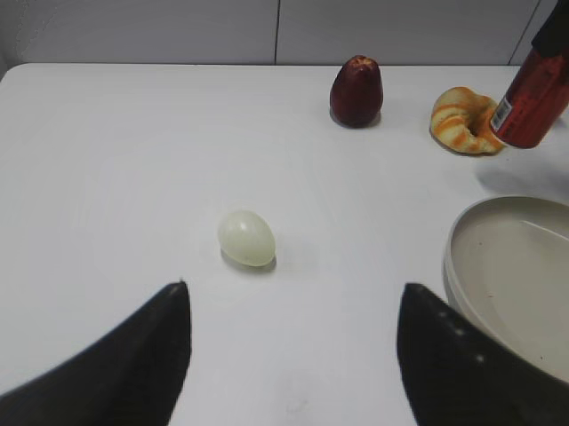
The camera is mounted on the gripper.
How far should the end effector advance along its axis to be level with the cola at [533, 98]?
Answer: 30.9 centimetres
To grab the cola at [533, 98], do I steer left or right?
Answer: right
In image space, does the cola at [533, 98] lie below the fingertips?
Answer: no
